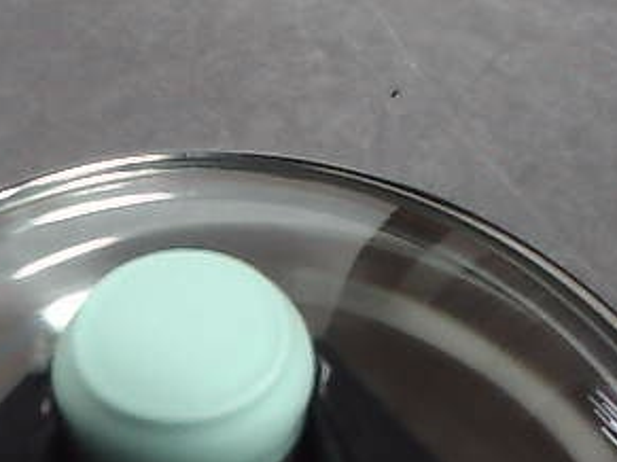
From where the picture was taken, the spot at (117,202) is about 19.2 cm away.
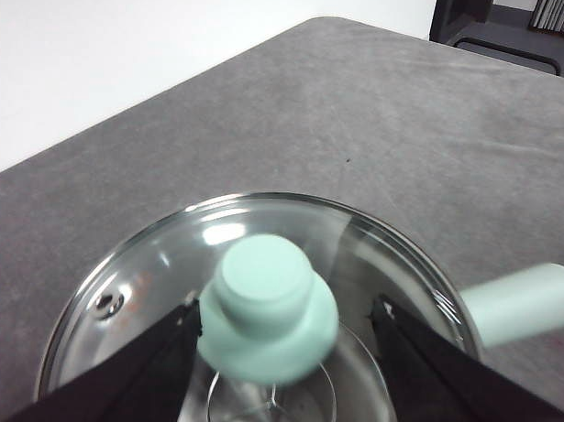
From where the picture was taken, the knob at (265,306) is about 12.6 cm away.
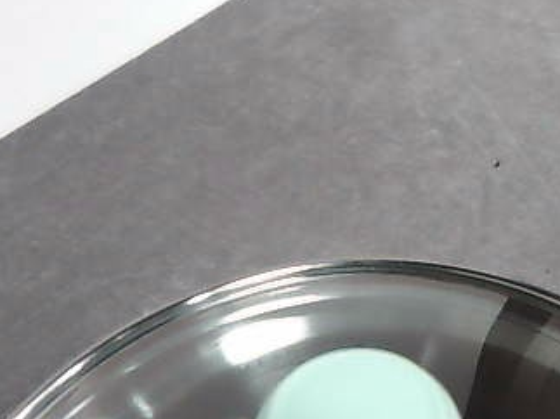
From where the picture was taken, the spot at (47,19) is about 54.3 cm away.
